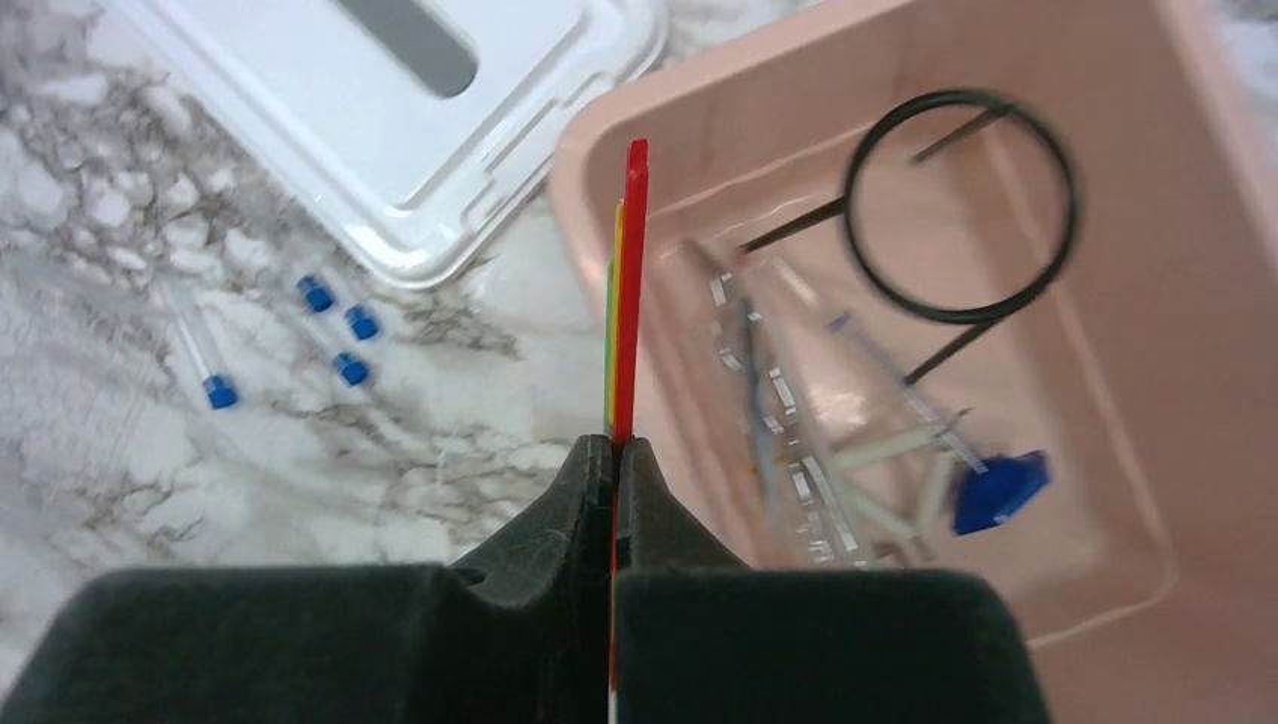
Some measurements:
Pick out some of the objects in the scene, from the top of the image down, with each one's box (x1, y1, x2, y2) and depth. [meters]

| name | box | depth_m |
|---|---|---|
| white plastic lid | [116, 0, 666, 288] | 0.351 |
| pink plastic bin | [552, 0, 1278, 722] | 0.302 |
| blue plastic part | [295, 275, 335, 312] | 0.358 |
| blue plastic part | [345, 305, 380, 341] | 0.357 |
| blue plastic part | [332, 351, 369, 386] | 0.356 |
| blue plastic part | [203, 374, 238, 410] | 0.361 |
| white plastic stick | [835, 427, 937, 472] | 0.322 |
| white plastic stick | [913, 449, 957, 532] | 0.327 |
| blue plastic part | [952, 451, 1050, 535] | 0.307 |
| white plastic stick | [847, 484, 921, 543] | 0.336 |

